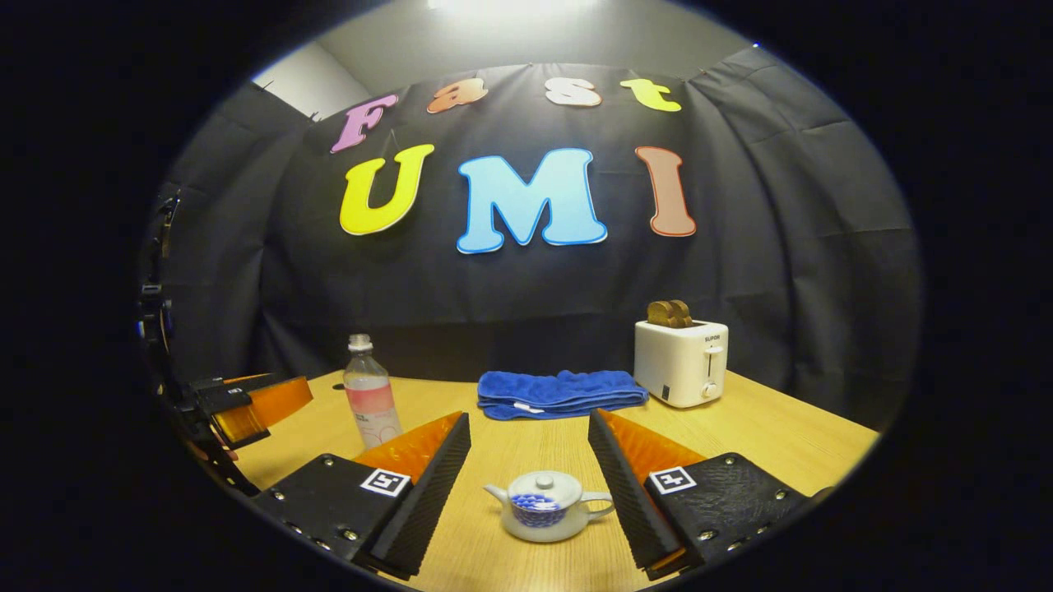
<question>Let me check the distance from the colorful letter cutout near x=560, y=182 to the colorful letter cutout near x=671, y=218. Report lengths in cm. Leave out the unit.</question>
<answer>32.8</answer>
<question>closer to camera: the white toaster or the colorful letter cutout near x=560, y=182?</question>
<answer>white toaster</answer>
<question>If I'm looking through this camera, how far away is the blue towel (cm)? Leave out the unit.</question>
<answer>48.3</answer>
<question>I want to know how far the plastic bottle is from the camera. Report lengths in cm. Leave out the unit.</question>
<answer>24.9</answer>
